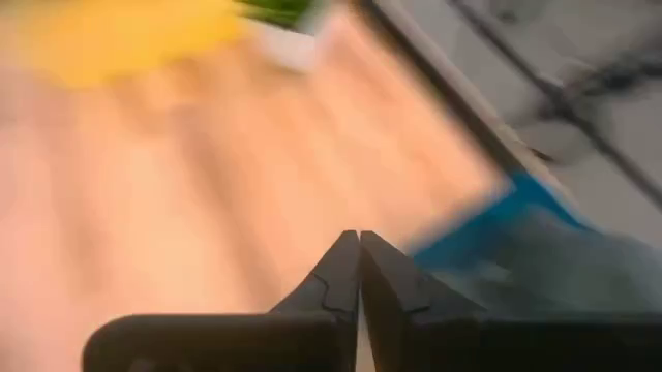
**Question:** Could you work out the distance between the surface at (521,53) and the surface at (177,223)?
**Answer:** ~1637 mm.

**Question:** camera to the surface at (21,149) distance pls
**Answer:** ~357 mm.

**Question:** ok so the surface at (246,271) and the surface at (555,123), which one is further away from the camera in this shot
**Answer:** The surface at (555,123).

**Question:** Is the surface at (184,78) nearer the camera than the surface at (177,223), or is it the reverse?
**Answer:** The surface at (177,223).

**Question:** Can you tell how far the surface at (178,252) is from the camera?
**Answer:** ~307 mm.

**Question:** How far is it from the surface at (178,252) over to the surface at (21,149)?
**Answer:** ~223 mm.

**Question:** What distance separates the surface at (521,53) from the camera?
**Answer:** ~1460 mm.

